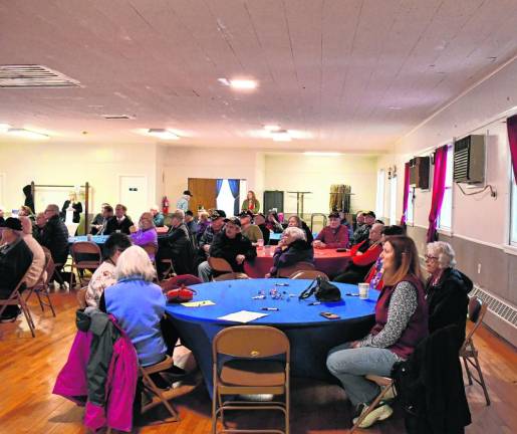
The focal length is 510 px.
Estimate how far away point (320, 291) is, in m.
3.864
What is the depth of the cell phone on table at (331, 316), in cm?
341.0
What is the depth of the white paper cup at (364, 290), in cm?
403.1
